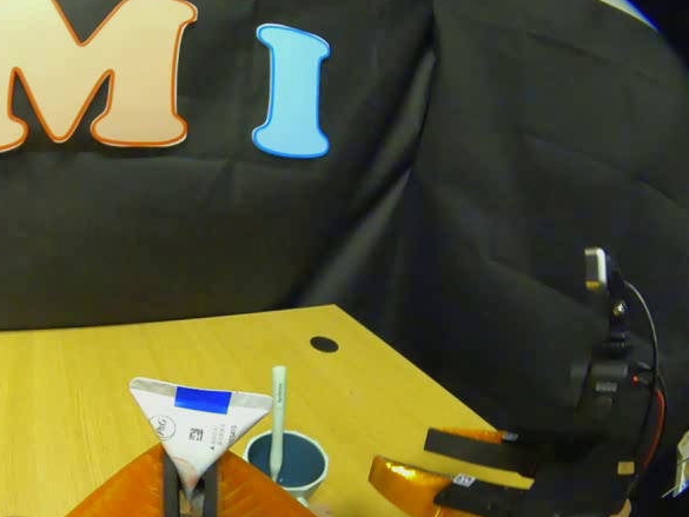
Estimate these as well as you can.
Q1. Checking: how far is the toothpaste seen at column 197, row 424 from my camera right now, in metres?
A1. 0.110 m

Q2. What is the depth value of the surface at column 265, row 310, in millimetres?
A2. 755 mm

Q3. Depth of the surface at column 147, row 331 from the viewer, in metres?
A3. 0.554 m

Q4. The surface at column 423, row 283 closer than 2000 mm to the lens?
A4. yes

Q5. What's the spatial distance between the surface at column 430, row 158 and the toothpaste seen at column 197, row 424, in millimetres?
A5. 863 mm

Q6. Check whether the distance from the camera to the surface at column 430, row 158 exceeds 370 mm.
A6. yes

